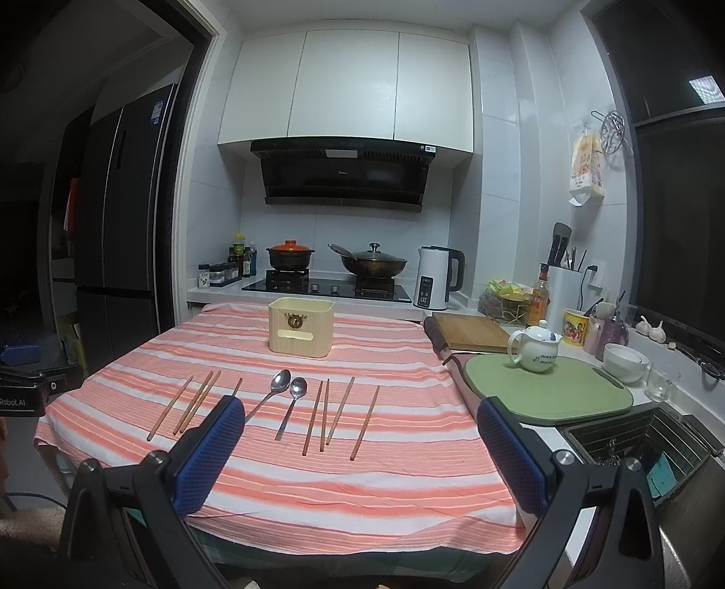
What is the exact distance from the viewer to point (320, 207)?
158.8 cm

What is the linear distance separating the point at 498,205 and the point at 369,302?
70.0cm

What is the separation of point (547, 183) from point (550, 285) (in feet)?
1.404

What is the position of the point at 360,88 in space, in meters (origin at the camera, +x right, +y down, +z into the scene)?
(-0.008, -0.999, 1.097)

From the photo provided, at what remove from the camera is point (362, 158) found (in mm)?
1322

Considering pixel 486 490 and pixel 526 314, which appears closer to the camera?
pixel 486 490

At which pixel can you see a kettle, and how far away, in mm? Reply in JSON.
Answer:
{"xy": [436, 276], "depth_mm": 1056}

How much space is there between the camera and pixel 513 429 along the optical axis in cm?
8.2

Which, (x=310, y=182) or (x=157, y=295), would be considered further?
(x=310, y=182)

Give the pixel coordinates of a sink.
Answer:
(640, 446)

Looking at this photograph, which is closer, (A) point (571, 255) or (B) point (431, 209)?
(A) point (571, 255)

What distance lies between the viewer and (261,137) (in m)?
1.154

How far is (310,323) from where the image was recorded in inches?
27.31

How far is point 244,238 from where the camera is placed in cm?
157.5

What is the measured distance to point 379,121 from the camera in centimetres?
113.3

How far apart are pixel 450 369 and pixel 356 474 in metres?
0.379

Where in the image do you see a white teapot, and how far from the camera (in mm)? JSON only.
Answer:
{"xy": [537, 347], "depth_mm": 499}

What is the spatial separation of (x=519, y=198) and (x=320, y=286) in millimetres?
1027

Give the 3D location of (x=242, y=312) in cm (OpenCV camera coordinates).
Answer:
(-46.2, 6.6, 102.1)

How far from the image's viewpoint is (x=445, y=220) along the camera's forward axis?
5.174 ft

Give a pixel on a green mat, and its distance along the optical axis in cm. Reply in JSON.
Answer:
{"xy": [548, 386], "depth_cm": 45.2}

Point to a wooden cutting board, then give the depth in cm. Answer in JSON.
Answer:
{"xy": [470, 331], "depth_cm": 76.3}
